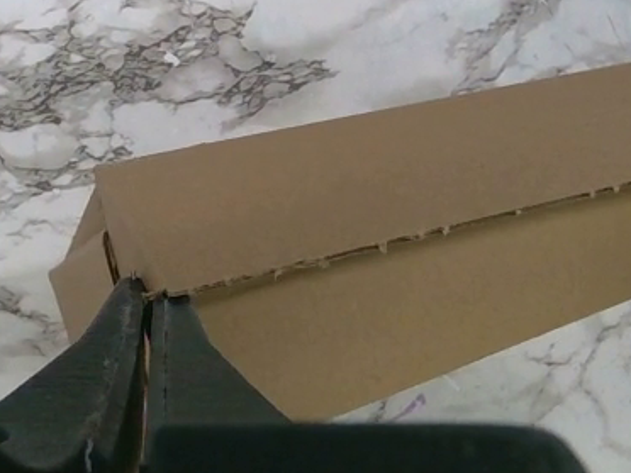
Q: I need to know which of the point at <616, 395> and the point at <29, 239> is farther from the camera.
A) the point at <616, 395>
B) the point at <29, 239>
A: A
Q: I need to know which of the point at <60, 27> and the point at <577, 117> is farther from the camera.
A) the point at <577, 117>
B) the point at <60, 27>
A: B
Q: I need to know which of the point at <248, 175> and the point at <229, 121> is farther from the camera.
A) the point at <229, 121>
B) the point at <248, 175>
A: A
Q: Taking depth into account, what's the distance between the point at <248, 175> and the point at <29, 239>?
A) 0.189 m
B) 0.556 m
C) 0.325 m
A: A
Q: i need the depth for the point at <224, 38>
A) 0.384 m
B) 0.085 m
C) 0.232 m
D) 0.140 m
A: A
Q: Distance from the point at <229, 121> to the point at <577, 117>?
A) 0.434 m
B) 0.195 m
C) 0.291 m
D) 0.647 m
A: B
